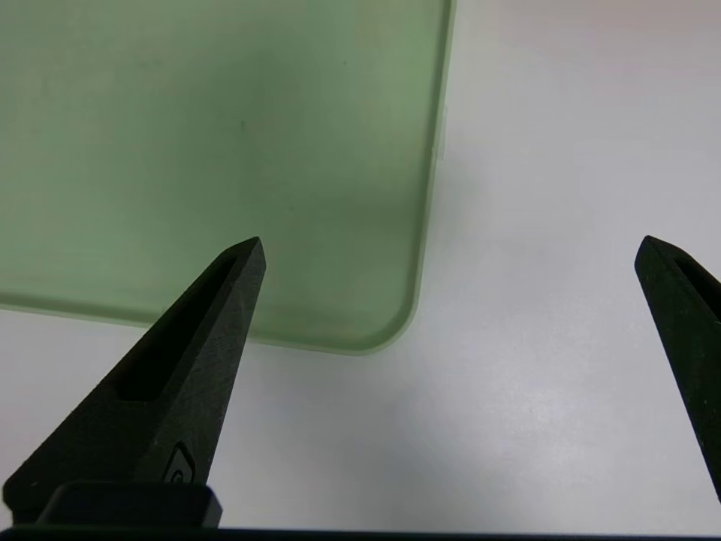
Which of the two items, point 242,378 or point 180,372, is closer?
point 180,372

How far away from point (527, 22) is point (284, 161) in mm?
159

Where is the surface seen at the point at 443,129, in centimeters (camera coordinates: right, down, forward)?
(4.7, -8.0, 27.3)

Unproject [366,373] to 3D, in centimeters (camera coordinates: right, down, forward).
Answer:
(0.4, 5.8, 27.6)

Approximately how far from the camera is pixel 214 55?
0.286m

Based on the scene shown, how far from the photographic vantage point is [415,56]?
0.901 ft

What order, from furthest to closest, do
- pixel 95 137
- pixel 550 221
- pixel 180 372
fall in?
1. pixel 95 137
2. pixel 550 221
3. pixel 180 372

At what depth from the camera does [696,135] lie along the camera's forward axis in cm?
25.9

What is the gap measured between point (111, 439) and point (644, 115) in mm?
296

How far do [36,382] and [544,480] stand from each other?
295mm

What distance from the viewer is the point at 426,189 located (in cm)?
27.3

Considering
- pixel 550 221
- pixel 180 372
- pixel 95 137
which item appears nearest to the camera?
pixel 180 372

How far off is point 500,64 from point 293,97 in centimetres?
11.9

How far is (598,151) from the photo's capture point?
0.868 feet

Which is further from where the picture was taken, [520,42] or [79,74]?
[79,74]

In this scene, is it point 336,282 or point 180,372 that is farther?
point 336,282

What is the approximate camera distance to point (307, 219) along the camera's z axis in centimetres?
28.0

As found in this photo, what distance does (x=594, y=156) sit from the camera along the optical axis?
265 millimetres

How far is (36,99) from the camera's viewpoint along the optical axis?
295mm

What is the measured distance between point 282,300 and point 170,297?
64 millimetres

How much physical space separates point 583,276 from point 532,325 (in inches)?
1.56

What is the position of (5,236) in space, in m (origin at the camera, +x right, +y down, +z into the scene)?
(-0.201, -0.019, 0.296)

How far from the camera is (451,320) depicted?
0.272 meters
